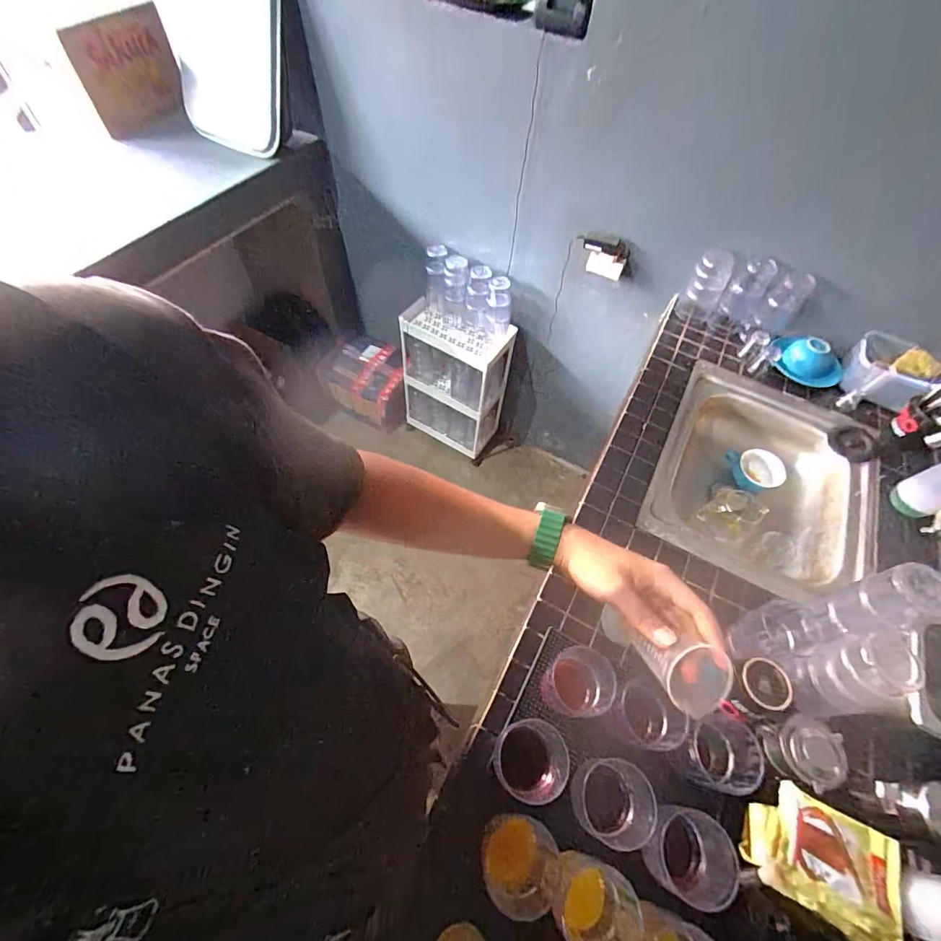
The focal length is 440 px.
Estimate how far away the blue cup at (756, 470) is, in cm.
97.8
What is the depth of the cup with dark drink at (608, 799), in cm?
52.3
